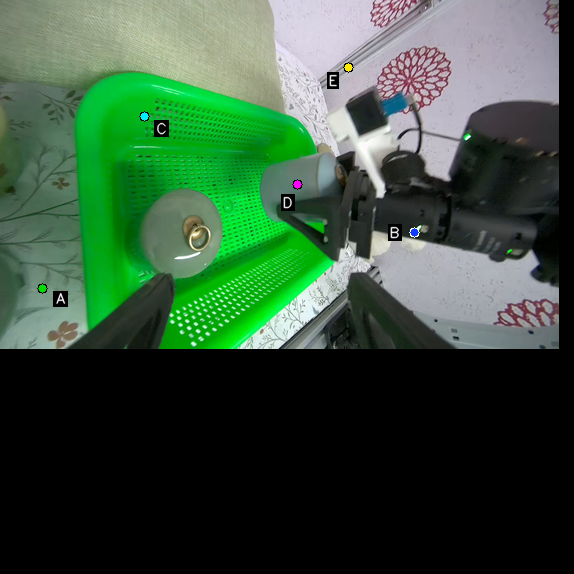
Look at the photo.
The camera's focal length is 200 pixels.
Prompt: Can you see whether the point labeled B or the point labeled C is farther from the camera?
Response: the point labeled C

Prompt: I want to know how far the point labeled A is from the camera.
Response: around 17.3 cm

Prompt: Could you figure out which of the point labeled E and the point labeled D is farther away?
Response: the point labeled E

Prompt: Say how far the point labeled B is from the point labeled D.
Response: around 11.7 cm

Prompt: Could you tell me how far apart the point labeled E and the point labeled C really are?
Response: around 83.7 cm

